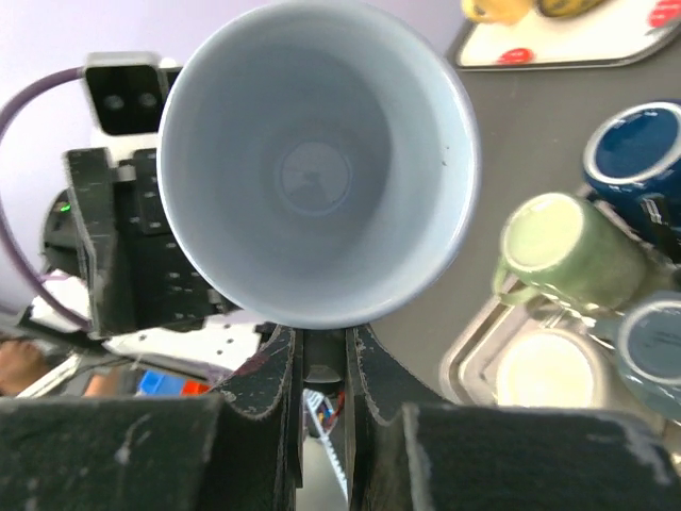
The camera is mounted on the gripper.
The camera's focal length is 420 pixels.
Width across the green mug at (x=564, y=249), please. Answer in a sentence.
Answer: A grasp on the green mug at (x=564, y=249) requires a jaw opening of about 11.8 cm.
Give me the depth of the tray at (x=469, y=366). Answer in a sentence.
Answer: From where the picture was taken, the tray at (x=469, y=366) is about 45.9 cm away.
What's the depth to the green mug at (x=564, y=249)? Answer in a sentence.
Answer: In this image, the depth of the green mug at (x=564, y=249) is roughly 32.2 cm.
